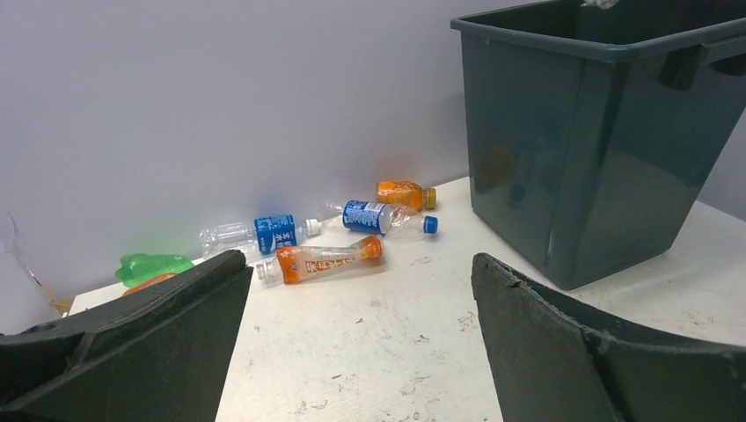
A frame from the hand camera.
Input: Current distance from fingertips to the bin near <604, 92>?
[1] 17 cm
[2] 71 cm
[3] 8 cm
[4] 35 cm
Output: [4]
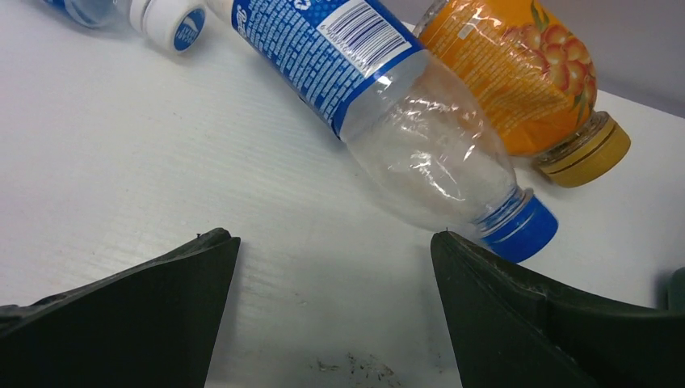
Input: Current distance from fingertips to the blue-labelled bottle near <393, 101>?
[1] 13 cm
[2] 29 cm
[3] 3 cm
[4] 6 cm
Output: [4]
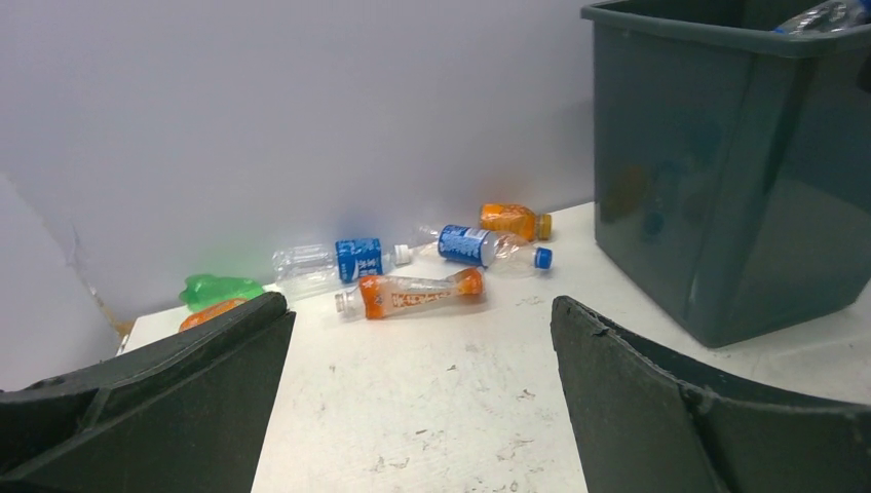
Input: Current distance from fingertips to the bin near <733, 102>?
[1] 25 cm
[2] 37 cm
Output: [2]
